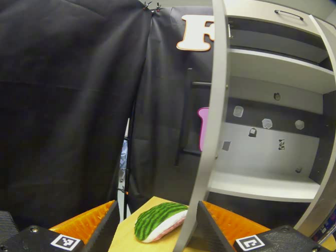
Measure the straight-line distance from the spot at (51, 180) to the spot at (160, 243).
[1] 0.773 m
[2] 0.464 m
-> [2]
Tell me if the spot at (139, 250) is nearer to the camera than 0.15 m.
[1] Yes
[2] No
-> [2]
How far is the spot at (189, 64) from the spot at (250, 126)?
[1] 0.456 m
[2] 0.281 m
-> [1]
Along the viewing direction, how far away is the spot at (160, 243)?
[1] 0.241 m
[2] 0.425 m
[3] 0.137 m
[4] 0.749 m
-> [2]
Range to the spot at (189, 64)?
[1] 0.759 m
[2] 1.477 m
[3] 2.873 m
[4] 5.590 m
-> [1]
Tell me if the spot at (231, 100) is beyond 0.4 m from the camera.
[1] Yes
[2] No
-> [1]
